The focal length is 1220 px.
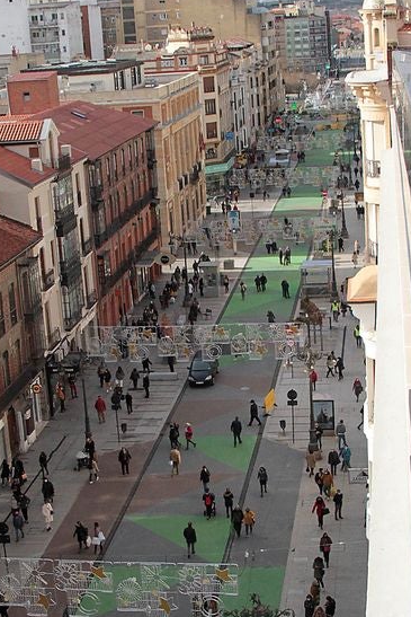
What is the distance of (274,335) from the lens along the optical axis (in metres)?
50.2

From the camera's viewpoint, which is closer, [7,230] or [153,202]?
[7,230]

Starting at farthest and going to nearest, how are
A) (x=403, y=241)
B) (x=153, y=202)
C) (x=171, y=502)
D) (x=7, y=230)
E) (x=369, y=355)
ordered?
1. (x=153, y=202)
2. (x=7, y=230)
3. (x=171, y=502)
4. (x=369, y=355)
5. (x=403, y=241)

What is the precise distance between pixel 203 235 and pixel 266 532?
46.1 meters

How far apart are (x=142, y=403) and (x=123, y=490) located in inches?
366

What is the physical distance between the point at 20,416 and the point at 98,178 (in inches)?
653

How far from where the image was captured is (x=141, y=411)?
1767 inches

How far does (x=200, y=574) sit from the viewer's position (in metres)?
27.6

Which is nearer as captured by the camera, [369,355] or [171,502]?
[369,355]

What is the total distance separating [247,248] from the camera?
244 feet

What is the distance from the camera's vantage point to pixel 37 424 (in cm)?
4310

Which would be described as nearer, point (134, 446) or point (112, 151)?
point (134, 446)

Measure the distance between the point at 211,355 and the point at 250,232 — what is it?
91.0ft

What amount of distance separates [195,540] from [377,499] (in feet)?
85.3

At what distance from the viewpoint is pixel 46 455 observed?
132 ft

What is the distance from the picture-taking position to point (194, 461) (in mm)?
38979

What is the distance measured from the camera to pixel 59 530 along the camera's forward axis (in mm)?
34026

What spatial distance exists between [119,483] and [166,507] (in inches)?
104

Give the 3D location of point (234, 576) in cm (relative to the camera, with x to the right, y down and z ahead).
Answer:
(68, 626, 2825)

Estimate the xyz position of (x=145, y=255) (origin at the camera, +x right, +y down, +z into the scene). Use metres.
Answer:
(-3.18, -2.80, 65.02)

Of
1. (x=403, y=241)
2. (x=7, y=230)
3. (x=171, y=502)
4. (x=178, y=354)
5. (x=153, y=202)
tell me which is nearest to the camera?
(x=403, y=241)

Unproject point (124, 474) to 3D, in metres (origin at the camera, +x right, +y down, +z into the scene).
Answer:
(-2.56, 5.22, 38.19)

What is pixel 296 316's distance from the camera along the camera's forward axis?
5634cm
